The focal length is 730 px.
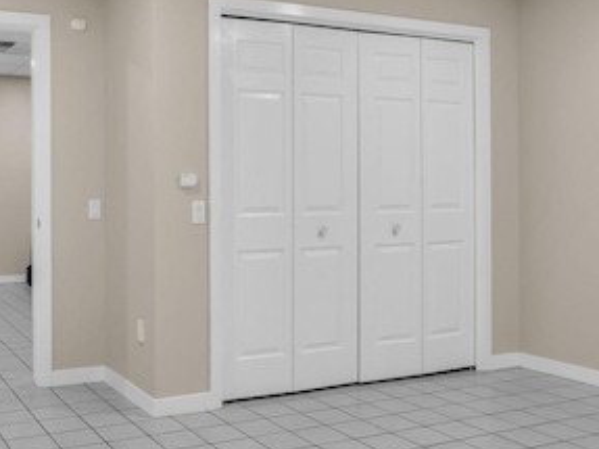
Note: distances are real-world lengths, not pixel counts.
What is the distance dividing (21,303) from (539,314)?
4992 millimetres

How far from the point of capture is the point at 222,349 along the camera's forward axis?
4.29 m

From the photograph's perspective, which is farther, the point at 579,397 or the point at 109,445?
the point at 579,397

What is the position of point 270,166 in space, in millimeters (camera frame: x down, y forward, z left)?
(-354, 4454, 188)

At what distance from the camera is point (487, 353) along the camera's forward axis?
17.8 feet

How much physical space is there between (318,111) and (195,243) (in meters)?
1.17

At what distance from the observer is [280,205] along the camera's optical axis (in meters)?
4.51

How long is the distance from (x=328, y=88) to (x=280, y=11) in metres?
0.57

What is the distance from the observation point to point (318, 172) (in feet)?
15.2

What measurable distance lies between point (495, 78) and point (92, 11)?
9.21 feet

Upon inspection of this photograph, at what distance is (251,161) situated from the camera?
4385 millimetres

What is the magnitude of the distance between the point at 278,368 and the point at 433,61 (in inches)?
90.6

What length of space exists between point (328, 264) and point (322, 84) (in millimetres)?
1120

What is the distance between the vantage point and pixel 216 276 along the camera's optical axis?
424cm

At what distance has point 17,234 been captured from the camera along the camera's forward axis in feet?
29.5

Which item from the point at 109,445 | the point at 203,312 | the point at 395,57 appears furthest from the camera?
the point at 395,57

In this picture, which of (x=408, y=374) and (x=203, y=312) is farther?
(x=408, y=374)

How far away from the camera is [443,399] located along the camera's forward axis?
183 inches

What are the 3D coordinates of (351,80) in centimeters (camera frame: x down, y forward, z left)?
(-92, 477, -31)

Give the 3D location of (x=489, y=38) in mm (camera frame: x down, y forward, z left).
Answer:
(-1288, 5351, -1274)

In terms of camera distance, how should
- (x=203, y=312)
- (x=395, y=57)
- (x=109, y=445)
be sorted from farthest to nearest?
(x=395, y=57) → (x=203, y=312) → (x=109, y=445)

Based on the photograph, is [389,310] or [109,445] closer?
[109,445]

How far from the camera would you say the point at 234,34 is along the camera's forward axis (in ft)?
14.1
